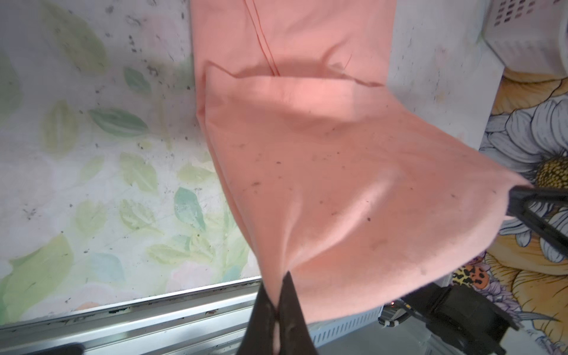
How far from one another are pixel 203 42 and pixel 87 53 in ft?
0.27

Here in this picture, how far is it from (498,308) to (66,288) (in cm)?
54.5

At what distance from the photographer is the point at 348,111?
0.23 m

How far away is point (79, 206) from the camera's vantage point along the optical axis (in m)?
0.15

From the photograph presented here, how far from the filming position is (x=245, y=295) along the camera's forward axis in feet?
0.81

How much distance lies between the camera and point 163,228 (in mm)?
186

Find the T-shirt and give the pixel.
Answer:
(322,172)

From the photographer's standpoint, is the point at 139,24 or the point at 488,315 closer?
the point at 139,24

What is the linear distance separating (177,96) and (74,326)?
0.709 ft

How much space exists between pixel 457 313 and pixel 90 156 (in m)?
0.52

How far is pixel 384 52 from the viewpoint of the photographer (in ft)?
0.90

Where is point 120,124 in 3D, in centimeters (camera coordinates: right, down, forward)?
(-12.3, -3.5, 15.6)

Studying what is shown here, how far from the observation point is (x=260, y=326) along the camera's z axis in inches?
2.49

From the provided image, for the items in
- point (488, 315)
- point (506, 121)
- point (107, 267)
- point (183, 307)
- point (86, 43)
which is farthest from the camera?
point (506, 121)

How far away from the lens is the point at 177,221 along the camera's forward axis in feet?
0.63

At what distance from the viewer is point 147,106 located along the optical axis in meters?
0.16

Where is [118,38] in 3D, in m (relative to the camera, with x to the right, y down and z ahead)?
(-0.116, -0.091, 0.145)

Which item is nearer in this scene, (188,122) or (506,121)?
(188,122)
